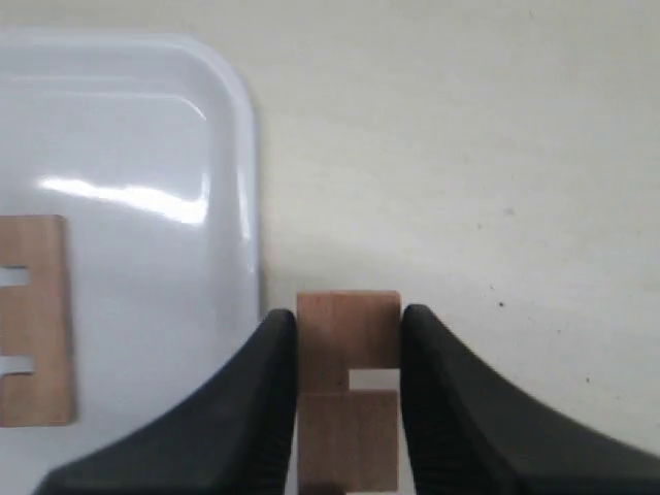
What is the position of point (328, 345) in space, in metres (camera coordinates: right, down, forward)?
(0.000, 0.028, 0.118)

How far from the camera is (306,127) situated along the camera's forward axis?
19.1 centimetres

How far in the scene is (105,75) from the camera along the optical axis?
18.7cm

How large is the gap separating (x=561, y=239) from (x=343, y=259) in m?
0.08

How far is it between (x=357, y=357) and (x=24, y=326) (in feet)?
0.44

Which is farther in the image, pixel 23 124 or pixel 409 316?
pixel 23 124

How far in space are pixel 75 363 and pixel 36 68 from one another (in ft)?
0.36

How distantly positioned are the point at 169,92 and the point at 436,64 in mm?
100

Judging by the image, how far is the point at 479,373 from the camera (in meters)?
0.09

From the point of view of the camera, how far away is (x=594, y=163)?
0.639ft

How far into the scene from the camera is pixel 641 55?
7.70 inches

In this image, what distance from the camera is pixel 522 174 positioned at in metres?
0.19

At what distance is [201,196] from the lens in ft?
0.62

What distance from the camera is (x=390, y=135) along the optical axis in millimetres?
192

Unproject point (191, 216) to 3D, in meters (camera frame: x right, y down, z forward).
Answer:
(-0.051, -0.004, 0.189)

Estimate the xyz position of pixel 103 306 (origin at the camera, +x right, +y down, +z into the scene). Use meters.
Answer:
(-0.083, 0.029, 0.188)

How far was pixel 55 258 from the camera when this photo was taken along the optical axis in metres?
0.18

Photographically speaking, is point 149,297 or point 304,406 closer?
point 304,406

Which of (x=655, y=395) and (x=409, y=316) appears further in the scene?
(x=655, y=395)

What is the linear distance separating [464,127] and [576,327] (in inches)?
3.43

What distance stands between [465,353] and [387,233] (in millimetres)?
101
